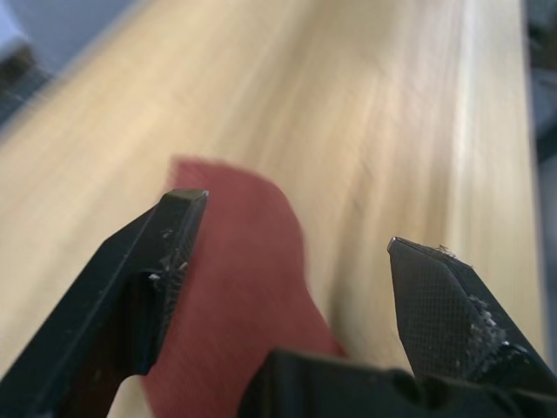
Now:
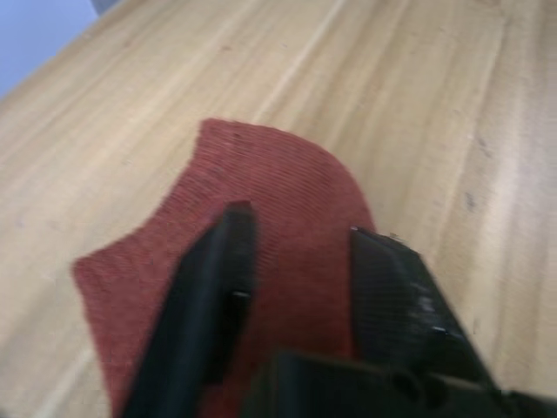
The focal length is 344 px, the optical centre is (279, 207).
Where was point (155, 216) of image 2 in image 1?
hidden
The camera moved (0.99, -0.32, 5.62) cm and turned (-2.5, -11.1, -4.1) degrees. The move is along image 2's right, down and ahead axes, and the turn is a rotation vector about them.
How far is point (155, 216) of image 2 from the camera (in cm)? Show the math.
Match in image 1: hidden, so can't triangulate
Estimated depth ≈ 11.6 cm
